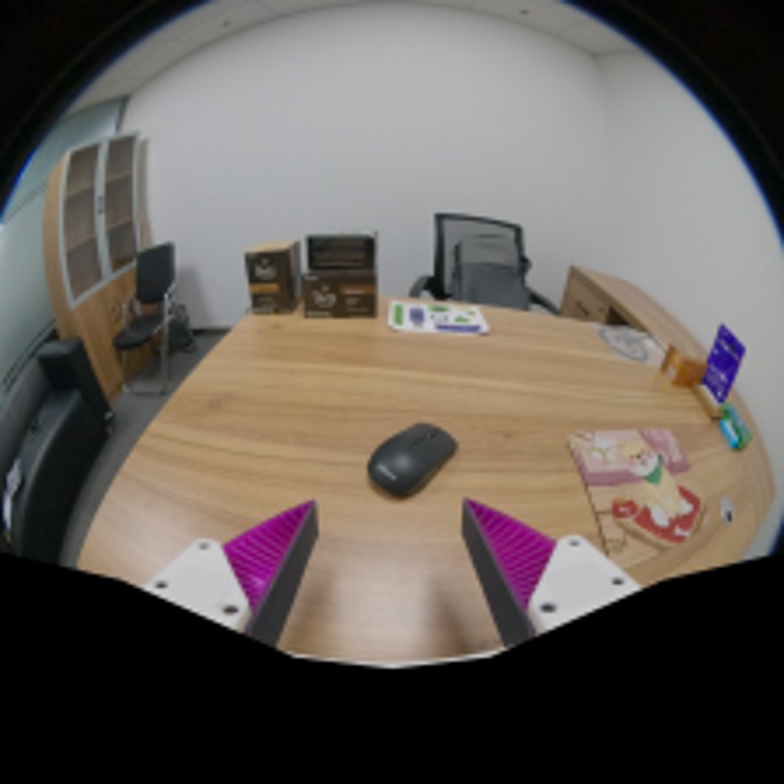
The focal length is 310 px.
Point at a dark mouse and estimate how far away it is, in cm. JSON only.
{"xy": [407, 460], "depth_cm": 29.6}
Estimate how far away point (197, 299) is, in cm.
185.1
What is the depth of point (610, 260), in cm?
143.2
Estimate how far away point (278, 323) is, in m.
0.579
